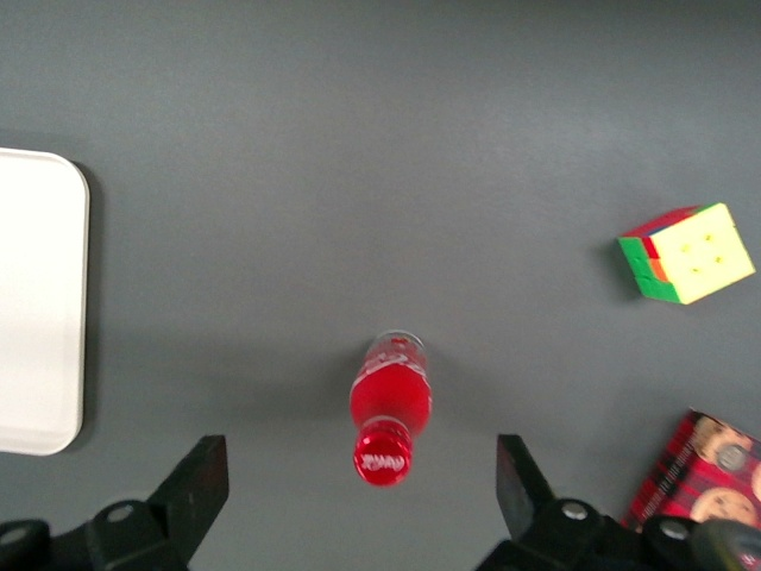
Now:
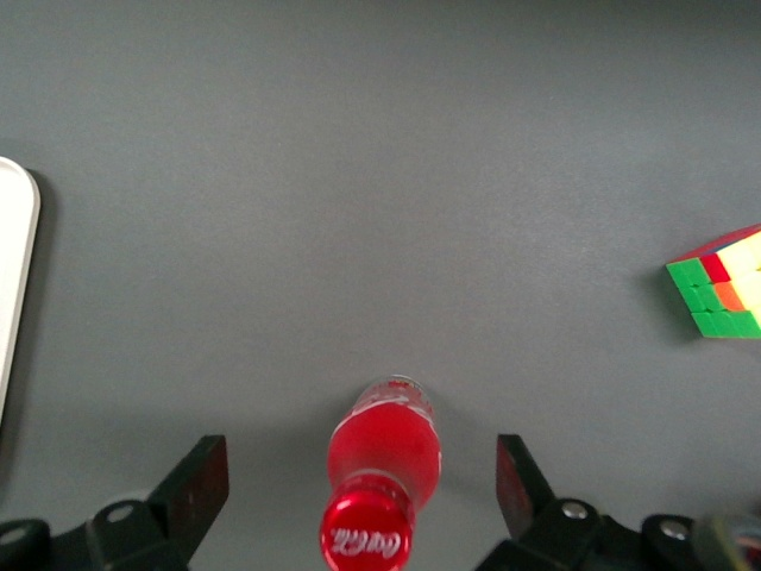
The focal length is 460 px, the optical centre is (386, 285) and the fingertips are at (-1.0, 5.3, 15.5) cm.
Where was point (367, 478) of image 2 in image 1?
[381, 423]
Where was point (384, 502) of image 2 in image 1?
[393, 438]
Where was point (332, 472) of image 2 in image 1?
[355, 416]
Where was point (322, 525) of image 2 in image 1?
[354, 451]
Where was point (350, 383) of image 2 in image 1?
[360, 337]
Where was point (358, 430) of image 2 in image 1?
[372, 386]
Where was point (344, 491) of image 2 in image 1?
[367, 432]
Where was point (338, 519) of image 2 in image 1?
[364, 448]
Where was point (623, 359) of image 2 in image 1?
[579, 315]
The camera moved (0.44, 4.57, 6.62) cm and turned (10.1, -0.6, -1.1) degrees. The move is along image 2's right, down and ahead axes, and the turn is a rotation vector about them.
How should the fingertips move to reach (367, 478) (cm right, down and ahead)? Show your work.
Match in image 1: (381, 423)
Lens distortion: small
Corrected for the turn = (381, 423) rotated by (-10.1, 0.6, 1.1) degrees = (382, 517)
Disparity in y = 517 - 478 = 39 px
Pixels from centre = 517 - 285 = 232 px
Depth = (focal length * move down - pixels from centre * move ahead) / disparity = (460 * 4.57 - 232 * 6.62) / 39 = (2102.2 - 1535.84) / 39 = 566.36 / 39 = 14.5 cm
Right of the camera = (x - centre x) * depth / focal length = (367 - 386) * 14.5 / 460 = -0.6 cm
Down from the camera = (y - centre y) * depth / focal length = (478 - 285) * 14.5 / 460 = 6.1 cm
From the fingertips = (right, down, depth) - fingertips = (-0.6, 6.1, 14.5) - (-1.0, 5.3, 15.5) = (0.4, 0.8, -1.0) cm
If I closed now, would that point be between the fingertips? yes
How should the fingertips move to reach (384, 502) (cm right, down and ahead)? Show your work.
Match in image 1: (393, 438)
Lens distortion: small
Corrected for the turn = (393, 438) rotated by (-10.1, 0.6, 1.1) degrees = (395, 535)
Disparity in y = 535 - 502 = 33 px
Pixels from centre = 535 - 285 = 250 px
Depth = (focal length * move down - pixels from centre * move ahead) / disparity = (460 * 4.57 - 250 * 6.62) / 33 = (2102.2 - 1655) / 33 = 447.2 / 33 = 13.6 cm
Right of the camera = (x - centre x) * depth / focal length = (384 - 386) * 13.6 / 460 = -0.1 cm
Down from the camera = (y - centre y) * depth / focal length = (502 - 285) * 13.6 / 460 = 6.4 cm
From the fingertips = (right, down, depth) - fingertips = (-0.1, 6.4, 13.6) - (-1.0, 5.3, 15.5) = (0.9, 1.1, -1.9) cm
If I closed now, would that point be between the fingertips? yes
